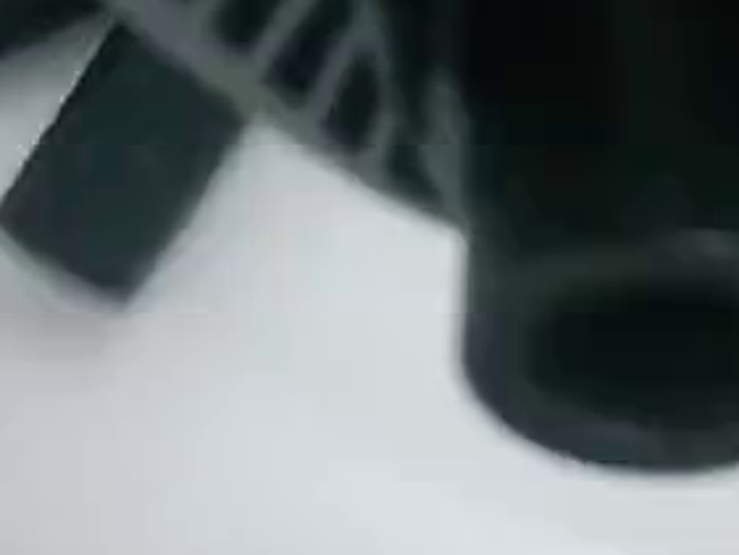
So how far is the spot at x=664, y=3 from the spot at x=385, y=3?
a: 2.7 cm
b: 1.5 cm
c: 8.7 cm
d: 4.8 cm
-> b
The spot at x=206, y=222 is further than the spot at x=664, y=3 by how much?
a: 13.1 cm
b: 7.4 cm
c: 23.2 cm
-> c
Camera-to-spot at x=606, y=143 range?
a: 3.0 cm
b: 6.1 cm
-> b
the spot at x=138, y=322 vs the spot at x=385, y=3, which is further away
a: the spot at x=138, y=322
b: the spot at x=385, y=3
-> a
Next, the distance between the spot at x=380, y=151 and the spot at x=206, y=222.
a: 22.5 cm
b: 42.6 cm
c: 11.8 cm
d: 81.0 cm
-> a
